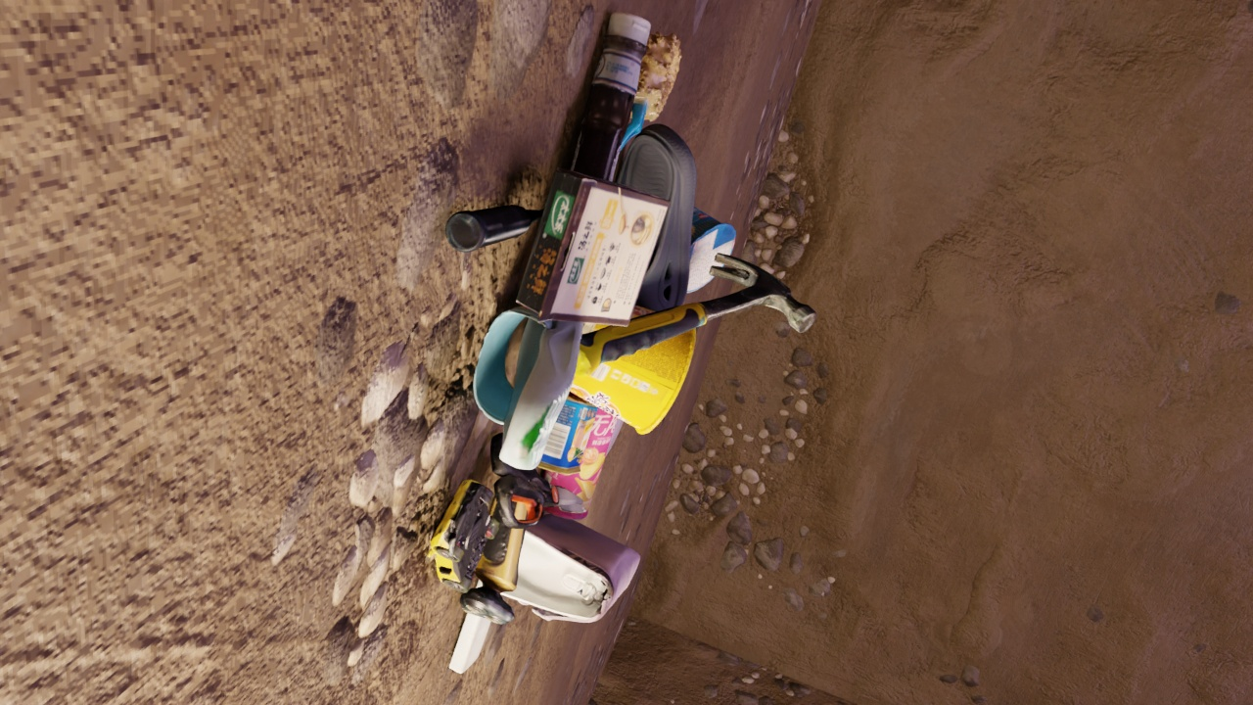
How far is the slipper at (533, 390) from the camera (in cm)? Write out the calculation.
Edge pixels: (537, 320), (502, 462)
Real size parallel to the image plane ~ 11.9 cm
Size in the image = sqrt((537 - 502)**2 + (462 - 320)**2) = 146 px
Focal length ~ 900 px
Depth = focal length * real size / size in the image = 900 * 11.9 / 146 = 73.4 cm
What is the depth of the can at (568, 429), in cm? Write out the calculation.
Edge pixels: (581, 399), (557, 472)
Real size parallel to the image plane ~ 8.7 cm
Size in the image = sqrt((581 - 557)**2 + (472 - 399)**2) = 77 px
Depth = focal length * real size / size in the image = 900 * 8.7 / 77 = 101.7 cm
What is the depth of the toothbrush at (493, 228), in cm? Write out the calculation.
Edge pixels: (444, 229), (541, 216)
Real size parallel to the image plane ~ 7.2 cm
Size in the image = sqrt((541 - 444)**2 + (229 - 216)**2) = 98 px
Depth = focal length * real size / size in the image = 900 * 7.2 / 98 = 66.1 cm
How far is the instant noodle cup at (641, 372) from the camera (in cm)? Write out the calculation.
Edge pixels: (693, 304), (623, 422)
Real size parallel to the image plane ~ 14.9 cm
Size in the image = sqrt((693 - 623)**2 + (422 - 304)**2) = 137 px
Depth = focal length * real size / size in the image = 900 * 14.9 / 137 = 97.9 cm
